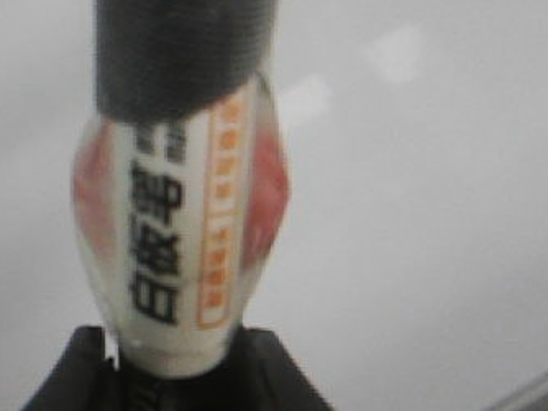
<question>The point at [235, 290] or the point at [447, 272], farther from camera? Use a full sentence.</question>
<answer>Of the two, the point at [235, 290] and the point at [447, 272], the farther is the point at [447, 272].</answer>
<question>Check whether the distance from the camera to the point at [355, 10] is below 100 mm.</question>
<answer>no</answer>
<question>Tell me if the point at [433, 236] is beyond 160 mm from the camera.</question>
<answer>yes</answer>
